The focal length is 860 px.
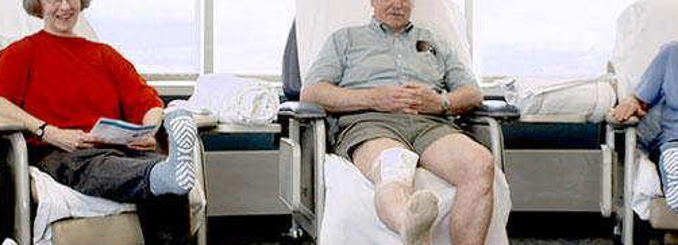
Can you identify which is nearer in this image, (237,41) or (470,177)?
(470,177)

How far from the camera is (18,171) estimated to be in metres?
1.96

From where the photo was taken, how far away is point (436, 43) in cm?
282

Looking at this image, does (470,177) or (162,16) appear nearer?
(470,177)

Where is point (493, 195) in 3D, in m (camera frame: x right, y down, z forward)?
(0.39, 0.18, 2.18)

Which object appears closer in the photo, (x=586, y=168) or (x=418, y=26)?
(x=418, y=26)

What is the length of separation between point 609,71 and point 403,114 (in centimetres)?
97

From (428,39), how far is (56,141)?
126 centimetres

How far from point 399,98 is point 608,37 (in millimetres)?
1791

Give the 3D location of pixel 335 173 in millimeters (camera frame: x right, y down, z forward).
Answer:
(-9, 136, 2277)

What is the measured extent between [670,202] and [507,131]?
57.8 inches

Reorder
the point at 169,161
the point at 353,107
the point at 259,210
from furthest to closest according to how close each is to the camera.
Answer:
the point at 259,210 > the point at 353,107 > the point at 169,161

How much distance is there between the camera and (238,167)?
3501mm

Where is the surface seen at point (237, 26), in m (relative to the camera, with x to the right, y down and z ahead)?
(-0.44, -0.41, 3.71)

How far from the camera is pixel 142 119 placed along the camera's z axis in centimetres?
236

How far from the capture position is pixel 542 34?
3.91m

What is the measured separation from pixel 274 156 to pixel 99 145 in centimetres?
138

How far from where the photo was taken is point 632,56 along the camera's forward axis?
2.92 m

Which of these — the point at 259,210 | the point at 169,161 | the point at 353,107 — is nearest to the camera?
the point at 169,161

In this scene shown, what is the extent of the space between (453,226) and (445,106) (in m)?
0.57

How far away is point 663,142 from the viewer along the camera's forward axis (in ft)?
8.31

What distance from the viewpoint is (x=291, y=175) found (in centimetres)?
251

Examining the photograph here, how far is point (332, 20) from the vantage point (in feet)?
9.57
